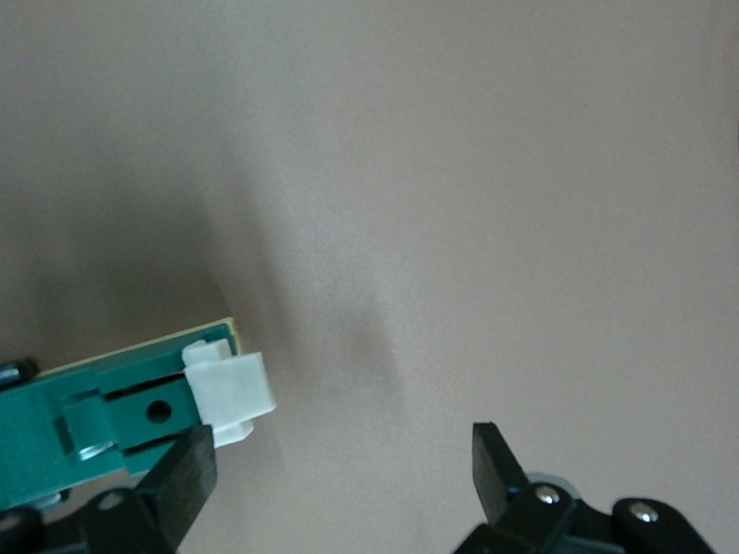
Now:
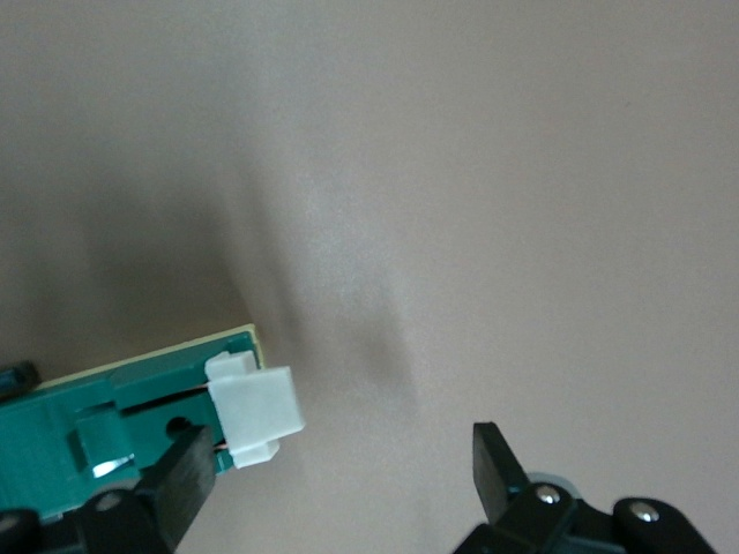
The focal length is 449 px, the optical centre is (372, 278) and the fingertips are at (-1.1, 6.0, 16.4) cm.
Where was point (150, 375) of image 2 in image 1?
[131, 363]
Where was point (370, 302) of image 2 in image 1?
[343, 296]
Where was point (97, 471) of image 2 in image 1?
[83, 454]
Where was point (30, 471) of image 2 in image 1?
[19, 455]
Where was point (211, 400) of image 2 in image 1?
[188, 384]
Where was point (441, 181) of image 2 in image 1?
[409, 181]
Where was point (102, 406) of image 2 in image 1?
[87, 394]
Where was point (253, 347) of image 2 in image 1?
[230, 338]
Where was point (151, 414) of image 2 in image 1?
[133, 399]
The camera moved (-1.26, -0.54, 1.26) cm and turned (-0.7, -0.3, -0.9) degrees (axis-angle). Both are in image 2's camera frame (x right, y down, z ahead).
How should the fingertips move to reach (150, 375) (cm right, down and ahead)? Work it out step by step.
Same point in image 1: (131, 363)
Lens distortion: small
With the camera's turn undone = (131, 363) rotated by (0.7, 0.3, 0.9) degrees = (133, 353)
Parallax in y = 353 − 375 = -22 px
Pixels from centre = 353 − 278 = 75 px
Depth = (focal length × move down − pixels from centre × move ahead) / parallax = (449 × (-0.54) − 75 × 1.26) / (-22) = (-242.46 − 94.5) / (-22) = -336.96 / (-22) = 15.3 cm
Right of the camera = (x − centre x) × depth / focal length = (150 − 372) × 15.3 / 449 = -7.6 cm
Down from the camera = (y − centre y) × depth / focal length = (375 − 278) × 15.3 / 449 = 3.3 cm
From the fingertips = (right, down, depth) − fingertips = (-7.6, 3.3, 15.3) − (-1.1, 6.0, 16.4) = (-6.5, -2.7, -1.1) cm
Would the fingertips close on that exact spot? no
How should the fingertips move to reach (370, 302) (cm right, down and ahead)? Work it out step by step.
Same point in image 1: (343, 296)
Lens distortion: small
With the camera's turn undone = (343, 296) rotated by (0.7, 0.3, 0.9) degrees = (345, 290)
Parallax in x = 345 − 370 = -25 px
Pixels from centre = 345 − 372 = -27 px
Depth = (focal length × move right − pixels from centre × move ahead) / parallax = (449 × (-1.26) − (-27) × 1.26) / (-25) = (-565.74 − (-34.02)) / (-25) = -531.72 / (-25) = 21.3 cm
Right of the camera = (x − centre x) × depth / focal length = (370 − 372) × 21.3 / 449 = -0.1 cm
Down from the camera = (y − centre y) × depth / focal length = (302 − 278) × 21.3 / 449 = 1.1 cm
From the fingertips = (right, down, depth) − fingertips = (-0.1, 1.1, 21.3) − (-1.1, 6.0, 16.4) = (1.0, -4.9, 4.9) cm
Would the fingertips close on that exact spot? no
